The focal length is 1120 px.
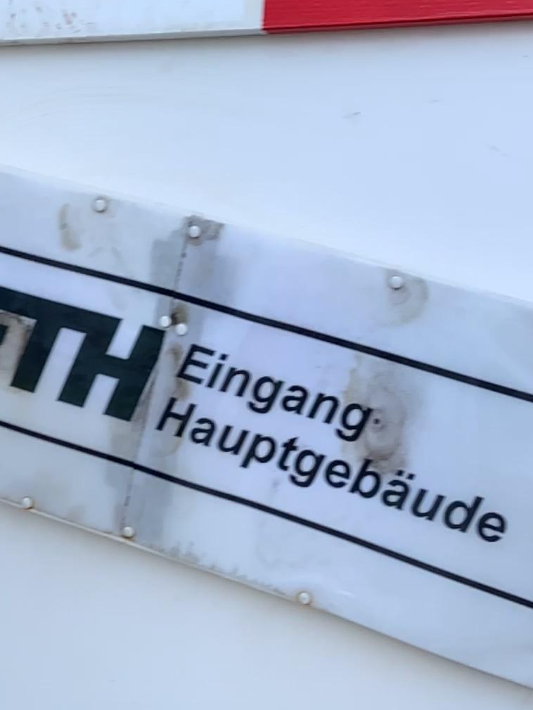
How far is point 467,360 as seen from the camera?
2.95ft

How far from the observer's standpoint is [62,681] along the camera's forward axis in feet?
3.55

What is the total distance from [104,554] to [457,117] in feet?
1.67

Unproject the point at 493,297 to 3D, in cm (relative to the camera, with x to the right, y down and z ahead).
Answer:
(18, -5, 89)

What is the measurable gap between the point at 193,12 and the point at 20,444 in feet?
1.38

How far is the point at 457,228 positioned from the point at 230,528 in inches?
12.7

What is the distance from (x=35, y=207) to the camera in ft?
3.29

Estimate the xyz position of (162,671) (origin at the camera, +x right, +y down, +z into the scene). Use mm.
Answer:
(-94, 287, 1049)

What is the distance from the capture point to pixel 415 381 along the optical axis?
3.02ft

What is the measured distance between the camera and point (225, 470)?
97cm

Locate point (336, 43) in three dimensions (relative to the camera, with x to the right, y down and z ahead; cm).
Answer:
(6, -27, 97)

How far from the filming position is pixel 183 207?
0.99 metres

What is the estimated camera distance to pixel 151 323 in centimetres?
98

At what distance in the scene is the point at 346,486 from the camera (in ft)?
3.12

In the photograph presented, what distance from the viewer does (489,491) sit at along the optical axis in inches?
35.7

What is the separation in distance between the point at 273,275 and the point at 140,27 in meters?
0.26
